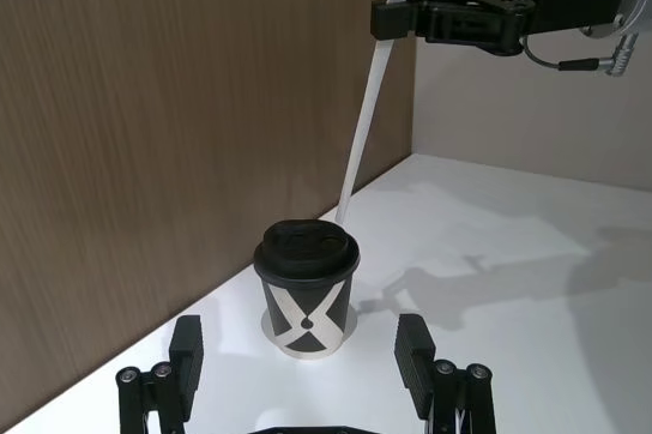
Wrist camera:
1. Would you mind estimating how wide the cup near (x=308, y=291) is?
Just about 7.8 centimeters.
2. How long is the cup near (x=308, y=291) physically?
My estimate is 12.0 centimeters.
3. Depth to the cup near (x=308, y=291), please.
It's roughly 37.3 centimeters from the lens.
